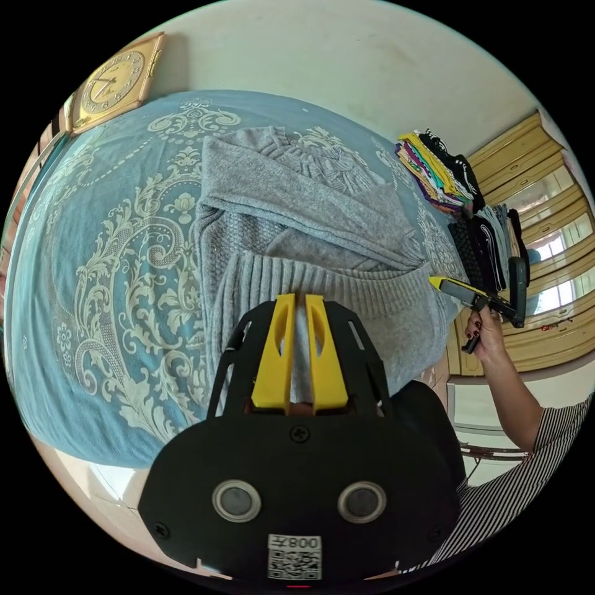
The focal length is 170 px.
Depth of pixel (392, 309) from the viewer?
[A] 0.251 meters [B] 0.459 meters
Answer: [A] 0.251 meters
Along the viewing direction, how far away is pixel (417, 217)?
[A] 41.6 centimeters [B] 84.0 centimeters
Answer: [A] 41.6 centimeters
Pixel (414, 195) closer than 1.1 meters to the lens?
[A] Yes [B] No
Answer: [A] Yes
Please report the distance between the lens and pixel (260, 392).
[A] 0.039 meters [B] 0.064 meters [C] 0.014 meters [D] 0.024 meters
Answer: [B] 0.064 meters
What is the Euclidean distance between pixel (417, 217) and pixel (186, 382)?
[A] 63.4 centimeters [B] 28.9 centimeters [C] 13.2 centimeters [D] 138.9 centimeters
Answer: [A] 63.4 centimeters
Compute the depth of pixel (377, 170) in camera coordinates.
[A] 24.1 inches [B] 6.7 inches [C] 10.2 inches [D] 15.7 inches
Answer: [D] 15.7 inches
